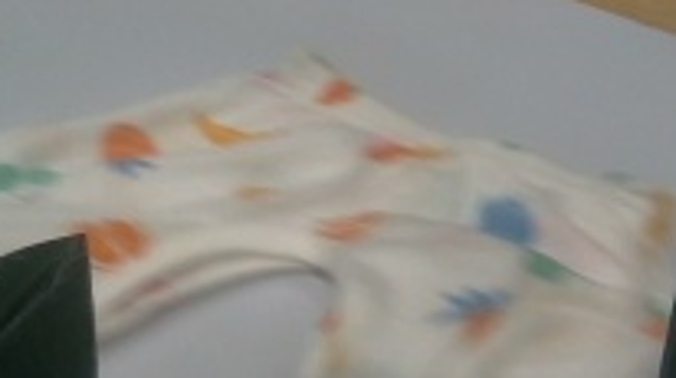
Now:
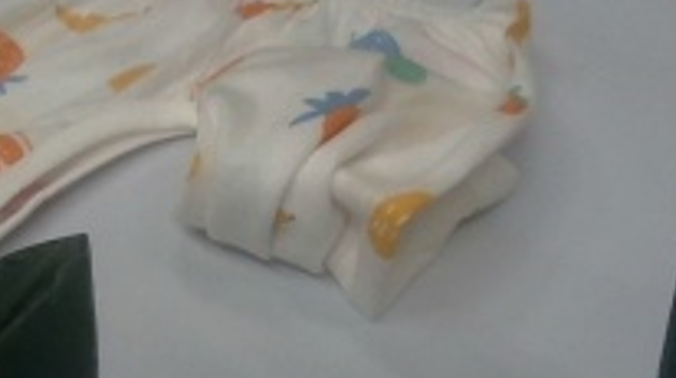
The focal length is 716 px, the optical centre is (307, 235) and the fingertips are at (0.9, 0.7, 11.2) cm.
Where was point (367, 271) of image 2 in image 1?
out of view
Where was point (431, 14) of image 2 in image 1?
[567, 186]
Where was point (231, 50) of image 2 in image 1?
[361, 191]
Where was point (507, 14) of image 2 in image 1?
[645, 201]
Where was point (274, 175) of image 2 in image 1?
[408, 374]
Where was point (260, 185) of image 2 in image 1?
out of view
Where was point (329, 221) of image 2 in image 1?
out of view
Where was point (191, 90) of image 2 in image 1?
[320, 227]
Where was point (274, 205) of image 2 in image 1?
out of view
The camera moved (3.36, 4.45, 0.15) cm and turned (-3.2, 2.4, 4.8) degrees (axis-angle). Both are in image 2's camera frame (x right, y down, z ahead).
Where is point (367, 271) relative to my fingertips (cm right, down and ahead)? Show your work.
Same point in image 1: out of view, so can't triangulate
Estimated depth ≈ 21.2 cm
Right of the camera = (x − centre x) × depth ÷ focal length = (367 − 307) × 21.2 ÷ 716 = 1.8 cm
Down from the camera = (y − centre y) × depth ÷ focal length = (271 − 235) × 21.2 ÷ 716 = 1.1 cm
From the fingertips = (right, down, depth) − fingertips = (1.8, 1.1, 21.2) − (0.9, 0.7, 11.2) = (0.9, 0.4, 10.0) cm
Between the fingers? no
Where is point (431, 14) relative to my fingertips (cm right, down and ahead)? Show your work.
Same point in image 1: (567, 186)
Lens distortion: small
Without the rotation = (567, 186) rotated by (3.2, -2.4, -4.8) degrees = (528, 126)
Disparity in y = 126 − 14 = 112 px
Pixels from centre = 126 − 235 = -109 px
Depth = (focal length × move down − pixels from centre × move ahead) ÷ disparity = (716 × 4.45 − (-109) × 0.15) ÷ 112 = (3186.2 − (-16.35)) ÷ 112 = 3202.55 ÷ 112 = 28.6 cm
Right of the camera = (x − centre x) × depth ÷ focal length = (431 − 307) × 28.6 ÷ 716 = 5.0 cm
Down from the camera = (y − centre y) × depth ÷ focal length = (14 − 235) × 28.6 ÷ 716 = -8.8 cm
From the fingertips = (right, down, depth) − fingertips = (5.0, -8.8, 28.6) − (0.9, 0.7, 11.2) = (4.1, -9.5, 17.4) cm
Between the fingers? no
